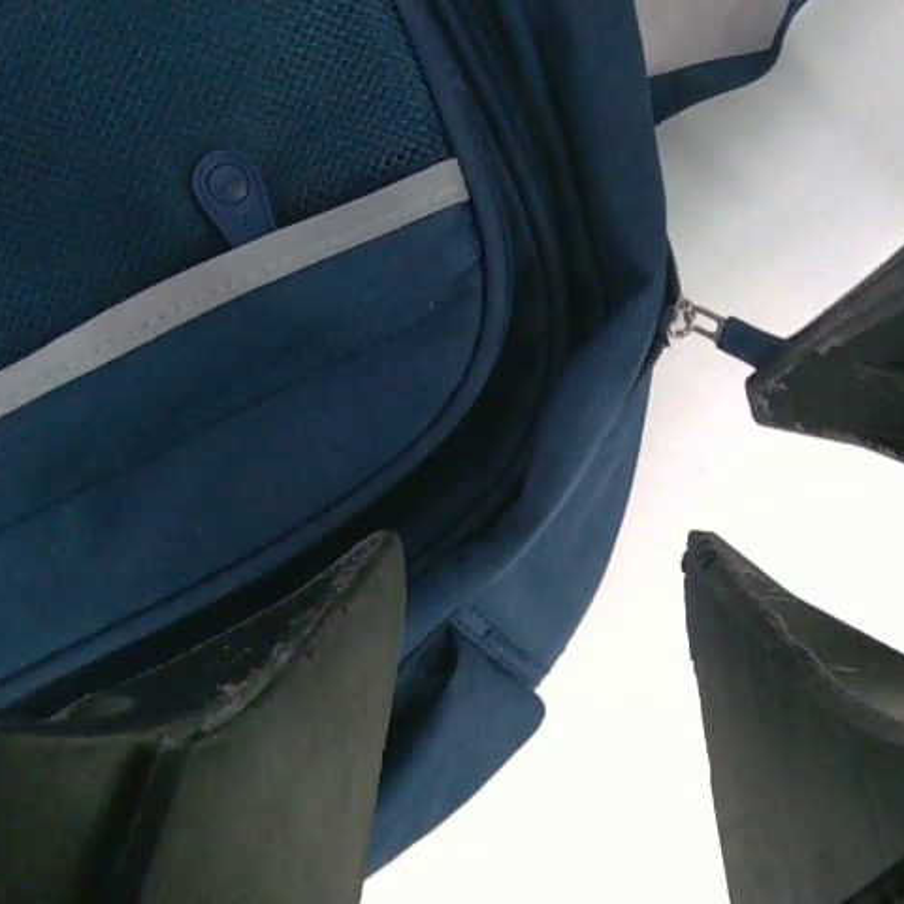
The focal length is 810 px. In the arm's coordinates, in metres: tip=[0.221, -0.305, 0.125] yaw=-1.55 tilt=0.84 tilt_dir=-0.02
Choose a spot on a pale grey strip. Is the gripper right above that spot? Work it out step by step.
Pale grey strip: at (428, 193)
Spot straight below the gripper: (537, 525)
Error right in the picture: about -0.023 m
Error up in the picture: about 0.073 m
Picture right, in the arm's axes = (cos(yaw), sin(yaw)) = (cos(-1.55), sin(-1.55)) = (0.021, -1.000)
Picture up, in the arm's axes = (-sin(yaw), cos(yaw)) = (1.000, 0.021)
Move = error right * picture right + error up * picture up = -0.023 * (0.021, -1.000) + 0.073 * (1.000, 0.021) = (0.073, 0.025) m
New position = tip + move = (0.221, -0.305) + (0.073, 0.025) = (0.294, -0.280) m
Distance to move = sqrt(0.073^2 + 0.025^2) = 0.077 m
Lined up (within 0.02 m)? 0.077 >= 0.02, so no
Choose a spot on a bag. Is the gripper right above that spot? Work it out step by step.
Bag: at (211, 272)
Spot straight below the gripper: (537, 525)
Error right in the picture: about -0.067 m
Error up in the picture: about 0.055 m
Picture right, in the arm's axes = (cos(yaw), sin(yaw)) = (cos(-1.55), sin(-1.55)) = (0.021, -1.000)
Picture up, in the arm's axes = (-sin(yaw), cos(yaw)) = (1.000, 0.021)
Move = error right * picture right + error up * picture up = -0.067 * (0.021, -1.000) + 0.055 * (1.000, 0.021) = (0.054, 0.068) m
New position = tip + move = (0.221, -0.305) + (0.054, 0.068) = (0.275, -0.237) m
Distance to move = sqrt(0.054^2 + 0.068^2) = 0.087 m
Lined up (within 0.02 m)? 0.087 >= 0.02, so no
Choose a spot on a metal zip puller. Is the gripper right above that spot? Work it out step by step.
Metal zip puller: at (739, 338)
Spot straight below the gripper: (537, 525)
Error right in the picture: about 0.050 m
Error up in the picture: about 0.045 m
Picture right, in the arm's axes = (cos(yaw), sin(yaw)) = (cos(-1.55), sin(-1.55)) = (0.021, -1.000)
Picture up, in the arm's axes = (-sin(yaw), cos(yaw)) = (1.000, 0.021)
Move = error right * picture right + error up * picture up = 0.050 * (0.021, -1.000) + 0.045 * (1.000, 0.021) = (0.046, -0.049) m
New position = tip + move = (0.221, -0.305) + (0.046, -0.049) = (0.267, -0.354) m
Distance to move = sqrt(0.046^2 + (-0.049)^2) = 0.067 m
Lined up (within 0.02 m)? 0.067 >= 0.02, so no
